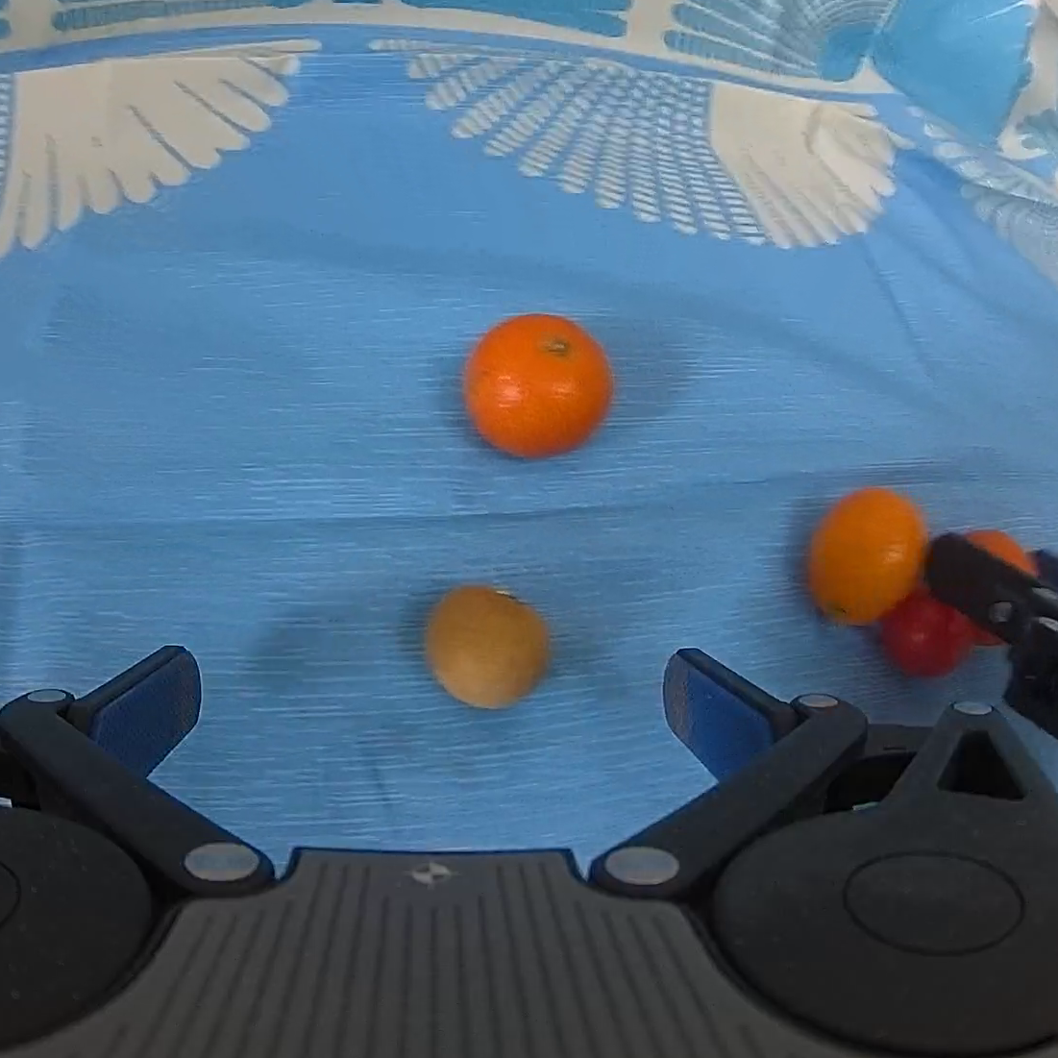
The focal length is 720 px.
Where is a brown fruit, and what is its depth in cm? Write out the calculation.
Position in the image: (486, 648)
Endpoints: (424, 641), (550, 654)
Apparent span = √((550 − 424)² + (654 − 641)²) = 127 px
True span ≈ 2.7 cm
Depth = focal length × true span / apparent span = 720 × 2.7 / 127 = 15.3 cm
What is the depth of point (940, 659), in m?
0.161
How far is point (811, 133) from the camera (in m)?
0.276
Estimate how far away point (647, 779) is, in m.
0.153
